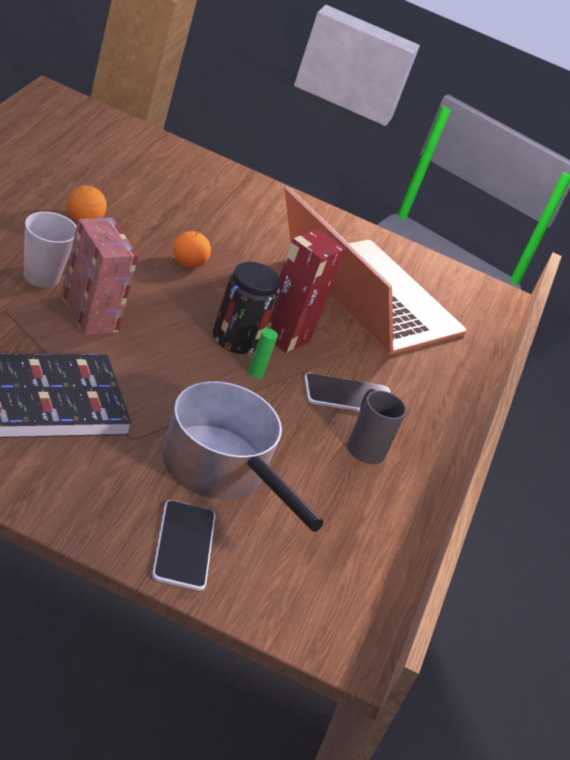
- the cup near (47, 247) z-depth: 2.16 m
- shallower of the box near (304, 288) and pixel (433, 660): The box near (304, 288)
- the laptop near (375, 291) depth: 2.27 m
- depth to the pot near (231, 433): 2.07 m
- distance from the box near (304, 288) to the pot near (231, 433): 0.30 m
